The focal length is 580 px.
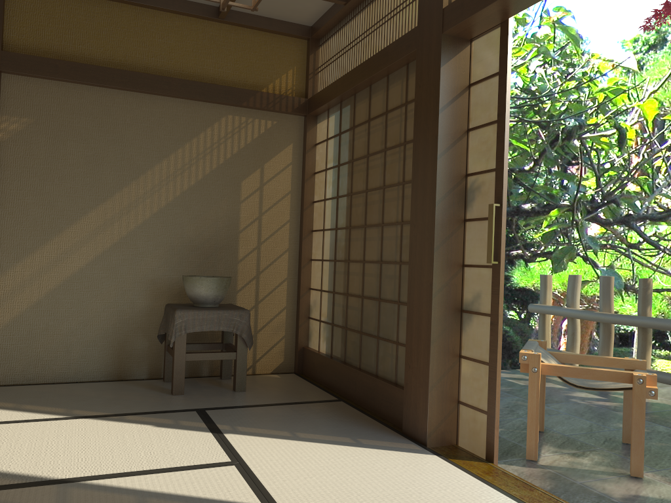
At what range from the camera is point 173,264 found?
4635mm

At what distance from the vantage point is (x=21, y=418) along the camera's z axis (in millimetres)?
3311

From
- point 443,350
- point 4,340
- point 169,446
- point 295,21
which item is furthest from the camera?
point 295,21

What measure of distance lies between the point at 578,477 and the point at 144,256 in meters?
3.35

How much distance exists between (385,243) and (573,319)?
9.62 ft

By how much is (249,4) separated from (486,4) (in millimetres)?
2458

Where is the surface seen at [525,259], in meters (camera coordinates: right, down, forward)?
(2.88, 0.12, 8.80)

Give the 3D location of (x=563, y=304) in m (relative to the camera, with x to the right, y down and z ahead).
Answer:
(3.34, 0.77, 8.52)

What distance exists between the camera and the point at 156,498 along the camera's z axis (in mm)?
2307

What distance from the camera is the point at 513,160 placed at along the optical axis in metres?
8.95

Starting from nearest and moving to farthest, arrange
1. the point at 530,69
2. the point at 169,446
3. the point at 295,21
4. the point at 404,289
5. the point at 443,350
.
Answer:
the point at 169,446
the point at 443,350
the point at 404,289
the point at 295,21
the point at 530,69

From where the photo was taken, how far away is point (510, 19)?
2934mm

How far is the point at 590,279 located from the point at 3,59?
24.7 ft

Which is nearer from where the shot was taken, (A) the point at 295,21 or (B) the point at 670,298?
(A) the point at 295,21

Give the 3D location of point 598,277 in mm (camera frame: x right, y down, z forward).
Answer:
(3738, 368, 8256)

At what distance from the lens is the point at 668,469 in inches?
126

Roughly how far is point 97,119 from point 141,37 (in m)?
0.74

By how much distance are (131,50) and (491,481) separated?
3934 millimetres

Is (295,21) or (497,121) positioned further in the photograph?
(295,21)

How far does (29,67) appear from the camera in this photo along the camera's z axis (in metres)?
4.16

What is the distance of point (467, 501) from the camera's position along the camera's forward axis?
239cm

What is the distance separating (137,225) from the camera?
453cm
